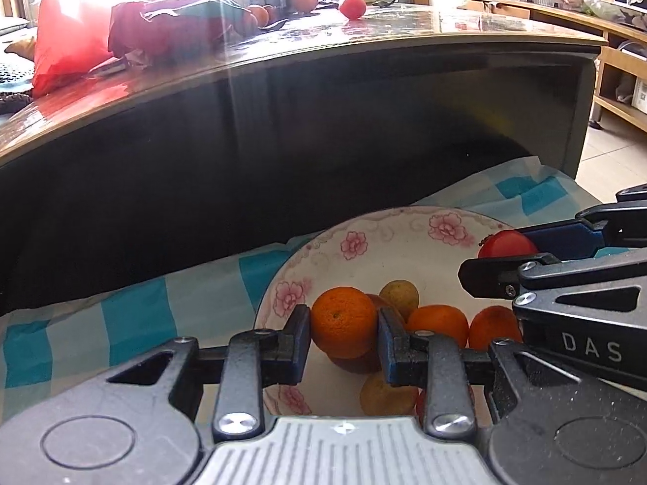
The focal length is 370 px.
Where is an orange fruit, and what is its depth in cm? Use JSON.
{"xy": [341, 313], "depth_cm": 14.0}
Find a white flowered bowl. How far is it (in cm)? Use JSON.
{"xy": [418, 244], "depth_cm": 24.3}
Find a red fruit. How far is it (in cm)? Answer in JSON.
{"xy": [508, 241], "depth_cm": 15.3}
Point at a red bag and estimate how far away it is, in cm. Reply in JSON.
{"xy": [74, 22], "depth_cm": 35.1}
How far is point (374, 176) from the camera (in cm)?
27.1
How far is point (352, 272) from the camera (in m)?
0.235
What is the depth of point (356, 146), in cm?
24.8
